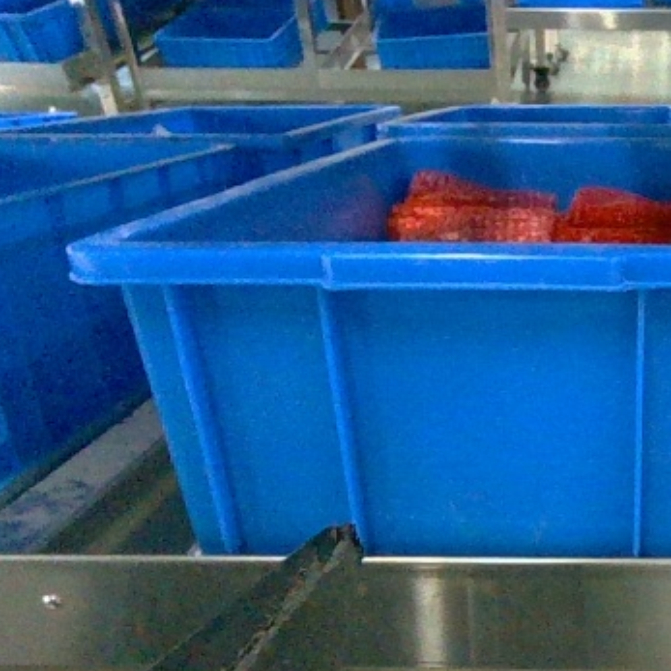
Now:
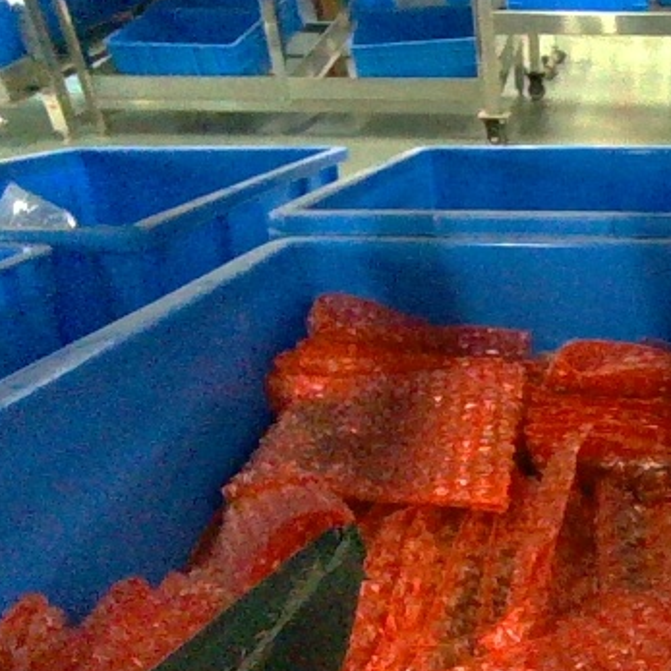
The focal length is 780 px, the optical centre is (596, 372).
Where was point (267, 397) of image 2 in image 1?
[388, 231]
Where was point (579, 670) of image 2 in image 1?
hidden
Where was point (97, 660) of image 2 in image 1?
hidden
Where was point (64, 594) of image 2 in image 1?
hidden
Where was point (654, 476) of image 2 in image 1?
hidden
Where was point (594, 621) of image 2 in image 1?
hidden
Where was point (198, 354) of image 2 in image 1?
[357, 187]
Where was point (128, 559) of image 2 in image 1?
hidden
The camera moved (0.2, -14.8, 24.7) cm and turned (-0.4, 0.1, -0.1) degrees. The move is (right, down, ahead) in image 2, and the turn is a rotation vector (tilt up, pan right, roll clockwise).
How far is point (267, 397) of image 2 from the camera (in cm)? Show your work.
In image 1: (388, 231)
Lens distortion: small
Without the rotation = (388, 231) rotated by (0.4, -0.1, 0.1) degrees = (387, 225)
Shift in y = 225 − 397 = -172 px
Pixels from centre = 225 − 372 = -147 px
Depth = (focal length × move down − pixels from centre × move ahead) ÷ shift = (780 × (-14.8) − (-147) × 24.7) ÷ (-172) = (-11544 − (-3630.9)) ÷ (-172) = -7913.1 ÷ (-172) = 46.0 cm
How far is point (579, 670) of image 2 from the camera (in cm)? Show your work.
In image 1: hidden, so can't triangulate
Estimated depth ≈ 24.7 cm
